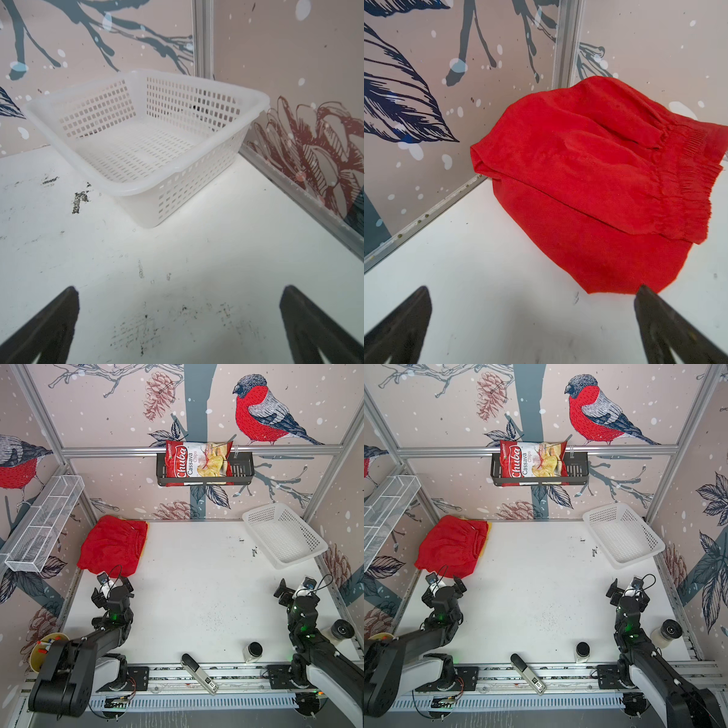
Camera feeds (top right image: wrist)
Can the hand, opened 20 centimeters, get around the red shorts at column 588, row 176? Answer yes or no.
No.

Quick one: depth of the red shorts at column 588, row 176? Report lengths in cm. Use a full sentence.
From the viewpoint of this photo, the red shorts at column 588, row 176 is 20.4 centimeters away.

